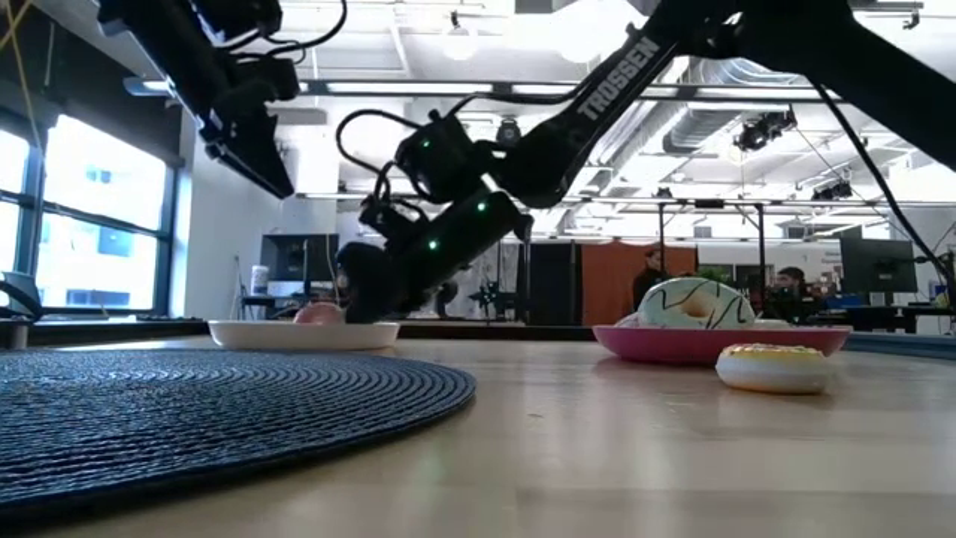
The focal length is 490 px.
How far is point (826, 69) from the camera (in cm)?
42.1
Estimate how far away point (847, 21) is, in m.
0.400
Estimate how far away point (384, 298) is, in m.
0.405
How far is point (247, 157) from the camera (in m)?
0.474
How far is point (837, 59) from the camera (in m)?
0.404
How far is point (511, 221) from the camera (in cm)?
45.2
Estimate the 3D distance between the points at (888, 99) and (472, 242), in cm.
36.4
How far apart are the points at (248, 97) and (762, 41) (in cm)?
45.7
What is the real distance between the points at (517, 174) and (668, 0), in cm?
20.6
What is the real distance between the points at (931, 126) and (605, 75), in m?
0.259
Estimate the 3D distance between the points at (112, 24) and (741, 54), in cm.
58.7
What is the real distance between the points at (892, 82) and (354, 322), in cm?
51.3
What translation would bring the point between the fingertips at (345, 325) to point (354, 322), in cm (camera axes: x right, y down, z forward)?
1.3, -0.5, -1.5
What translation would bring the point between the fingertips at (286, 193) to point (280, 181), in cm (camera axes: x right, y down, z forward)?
0.4, -0.8, -2.5
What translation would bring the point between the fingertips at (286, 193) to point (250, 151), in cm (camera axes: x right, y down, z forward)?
-1.6, -3.4, -4.8
